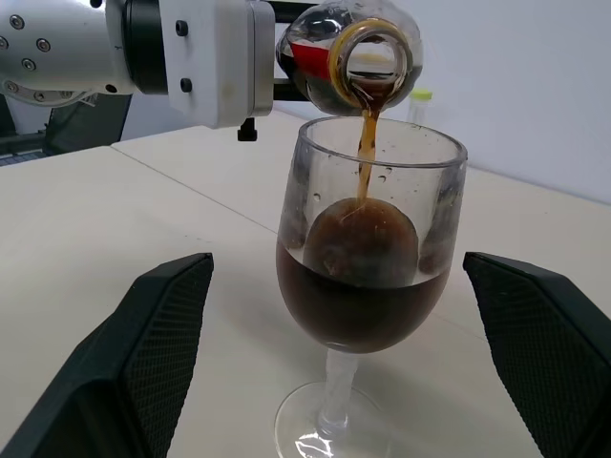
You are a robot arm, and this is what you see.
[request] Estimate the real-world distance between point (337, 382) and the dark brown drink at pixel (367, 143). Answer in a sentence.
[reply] Measured in 3D, the distance from point (337, 382) to the dark brown drink at pixel (367, 143) is 123 mm.
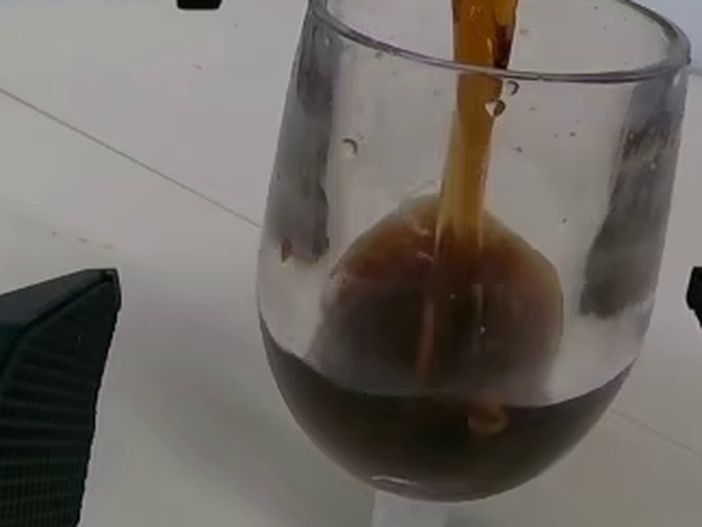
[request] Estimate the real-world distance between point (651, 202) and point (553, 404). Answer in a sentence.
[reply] Measured in 3D, the distance from point (651, 202) to point (553, 404) is 37 mm.
